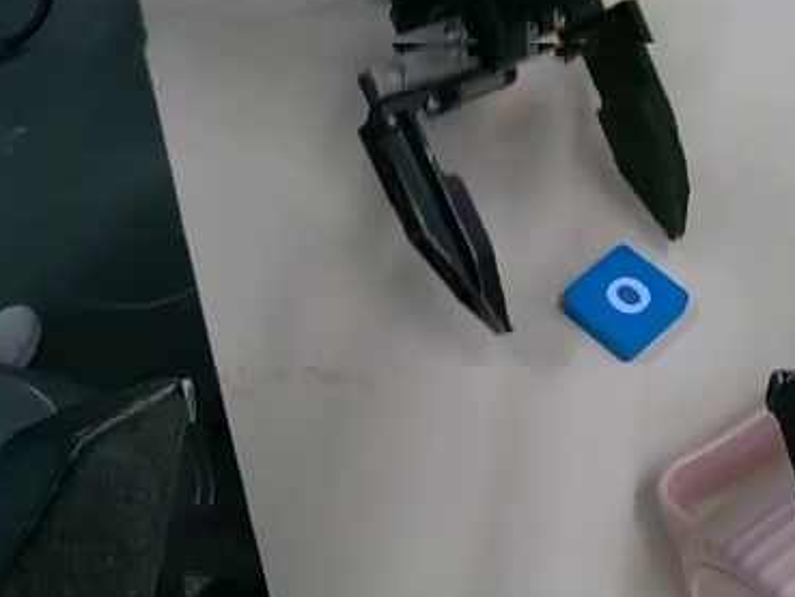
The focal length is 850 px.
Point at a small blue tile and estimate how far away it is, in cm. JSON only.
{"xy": [621, 300], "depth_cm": 27.9}
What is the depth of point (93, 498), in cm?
7.5
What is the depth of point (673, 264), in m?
0.29
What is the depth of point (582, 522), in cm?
24.9
